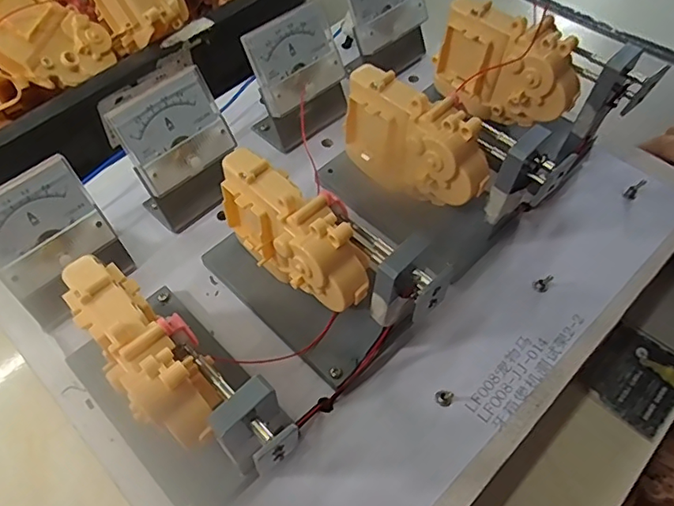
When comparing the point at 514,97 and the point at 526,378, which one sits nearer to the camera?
the point at 526,378

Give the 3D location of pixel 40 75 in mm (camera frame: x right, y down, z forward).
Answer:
(-222, -132, 383)

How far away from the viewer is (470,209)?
339mm

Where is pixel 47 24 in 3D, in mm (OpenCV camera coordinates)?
(-219, -172, 389)

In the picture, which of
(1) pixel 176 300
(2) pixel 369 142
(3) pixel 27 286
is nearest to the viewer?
(3) pixel 27 286

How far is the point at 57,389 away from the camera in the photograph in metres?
0.28

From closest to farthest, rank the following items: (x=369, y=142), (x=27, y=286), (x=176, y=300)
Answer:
(x=27, y=286)
(x=176, y=300)
(x=369, y=142)

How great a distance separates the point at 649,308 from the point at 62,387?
1.322 ft

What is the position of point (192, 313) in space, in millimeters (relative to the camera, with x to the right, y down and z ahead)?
(-88, 37, 310)

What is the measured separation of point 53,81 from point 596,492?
471mm

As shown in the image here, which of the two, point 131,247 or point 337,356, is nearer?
point 337,356

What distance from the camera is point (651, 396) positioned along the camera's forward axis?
365mm

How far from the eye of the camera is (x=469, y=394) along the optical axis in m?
0.29

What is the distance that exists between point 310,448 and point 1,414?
22.8 centimetres

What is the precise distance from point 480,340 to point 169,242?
205 mm

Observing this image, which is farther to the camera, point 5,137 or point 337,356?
point 5,137

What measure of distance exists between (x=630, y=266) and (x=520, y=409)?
124 millimetres

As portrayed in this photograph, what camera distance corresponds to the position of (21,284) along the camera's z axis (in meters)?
0.28

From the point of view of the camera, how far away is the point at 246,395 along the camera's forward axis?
0.21m

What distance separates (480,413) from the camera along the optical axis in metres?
0.28

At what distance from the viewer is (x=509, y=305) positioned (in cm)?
32.2

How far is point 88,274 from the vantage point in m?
0.23

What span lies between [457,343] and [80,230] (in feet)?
0.74
